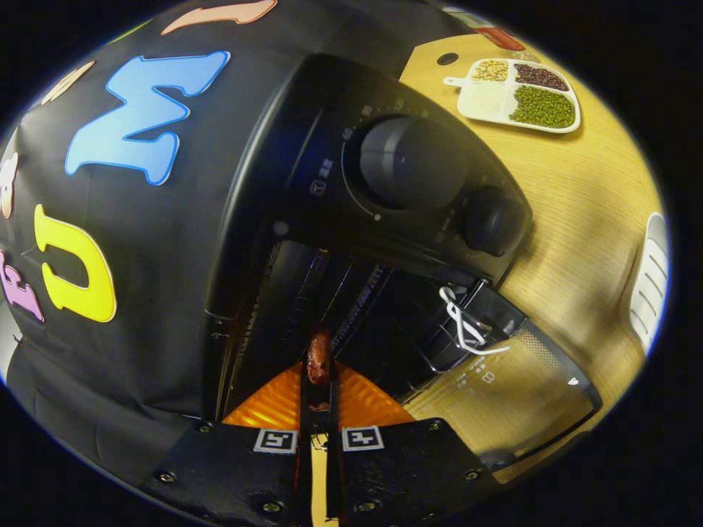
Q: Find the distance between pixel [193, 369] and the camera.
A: ~43.1 centimetres
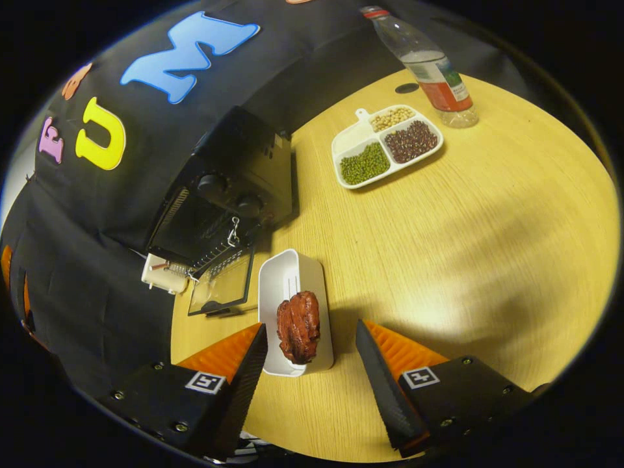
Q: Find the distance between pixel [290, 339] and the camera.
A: ~13.4 centimetres
